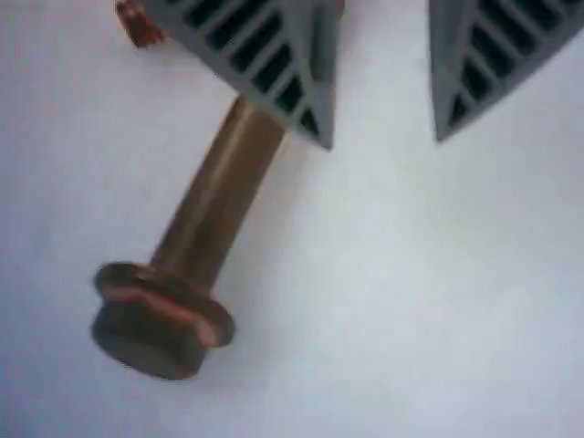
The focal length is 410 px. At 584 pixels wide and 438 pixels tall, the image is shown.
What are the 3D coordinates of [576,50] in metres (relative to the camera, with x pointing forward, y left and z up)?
(0.137, -0.095, 0.056)

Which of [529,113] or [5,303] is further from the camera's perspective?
[5,303]

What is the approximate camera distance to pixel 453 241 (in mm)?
163

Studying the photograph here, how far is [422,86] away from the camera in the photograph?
147mm

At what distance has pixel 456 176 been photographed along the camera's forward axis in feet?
0.51

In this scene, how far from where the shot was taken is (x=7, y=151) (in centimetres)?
17.4

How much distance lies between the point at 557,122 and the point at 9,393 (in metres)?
0.28

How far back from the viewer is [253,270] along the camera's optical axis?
0.588ft

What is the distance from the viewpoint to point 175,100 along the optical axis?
160 millimetres

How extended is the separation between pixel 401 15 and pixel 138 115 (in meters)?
0.10

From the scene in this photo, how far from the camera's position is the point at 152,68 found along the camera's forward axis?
0.517 ft

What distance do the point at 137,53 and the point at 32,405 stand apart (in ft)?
0.63

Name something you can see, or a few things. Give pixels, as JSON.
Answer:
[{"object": "white paper", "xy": [438, 319]}, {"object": "bolt", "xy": [196, 247]}]

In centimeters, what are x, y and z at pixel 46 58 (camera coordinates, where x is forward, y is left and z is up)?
(16.2, 9.6, 6.3)

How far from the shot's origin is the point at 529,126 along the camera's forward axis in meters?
0.15

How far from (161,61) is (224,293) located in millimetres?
99
